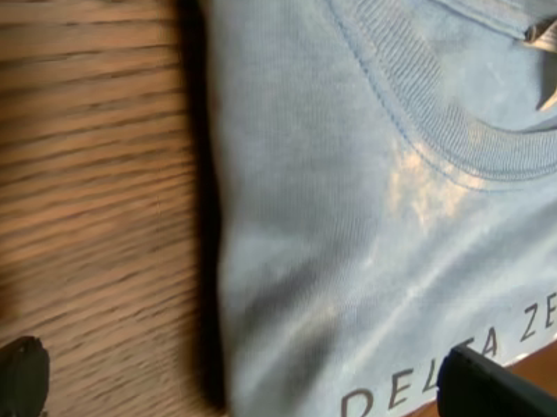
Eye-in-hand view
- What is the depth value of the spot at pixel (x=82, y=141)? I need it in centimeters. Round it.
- About 10 cm from the camera.
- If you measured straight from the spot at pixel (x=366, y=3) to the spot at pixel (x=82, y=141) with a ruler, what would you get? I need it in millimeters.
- Just about 78 mm.
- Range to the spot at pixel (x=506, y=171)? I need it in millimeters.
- That's 171 mm.
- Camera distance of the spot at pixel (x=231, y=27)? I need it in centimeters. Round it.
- Looks like 10 cm.
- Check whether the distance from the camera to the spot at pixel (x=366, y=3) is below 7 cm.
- no
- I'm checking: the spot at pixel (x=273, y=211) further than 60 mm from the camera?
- yes
